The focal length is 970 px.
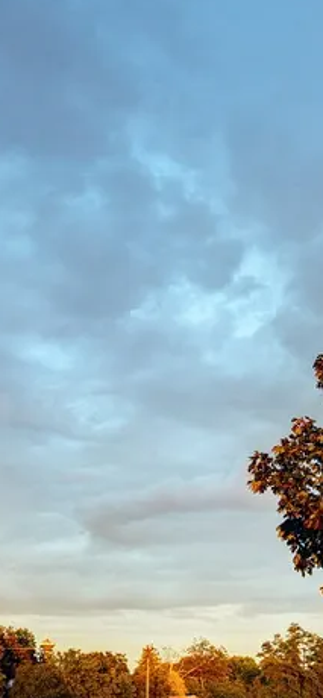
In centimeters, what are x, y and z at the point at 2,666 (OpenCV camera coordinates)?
(-1134, 2269, 6894)

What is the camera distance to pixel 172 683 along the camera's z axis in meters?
66.6

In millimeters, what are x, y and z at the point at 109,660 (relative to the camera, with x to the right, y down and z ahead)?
(-3378, 20477, 63190)

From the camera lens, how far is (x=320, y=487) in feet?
50.3

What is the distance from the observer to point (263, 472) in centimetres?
1598

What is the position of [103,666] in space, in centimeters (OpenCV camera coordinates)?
(-375, 2073, 6275)

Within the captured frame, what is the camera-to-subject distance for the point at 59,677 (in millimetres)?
62000

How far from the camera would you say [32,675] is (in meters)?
63.2

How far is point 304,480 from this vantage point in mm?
15509

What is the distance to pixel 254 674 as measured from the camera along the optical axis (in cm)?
7047

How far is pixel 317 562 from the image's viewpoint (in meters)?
15.9

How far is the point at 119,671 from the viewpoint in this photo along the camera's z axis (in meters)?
63.7
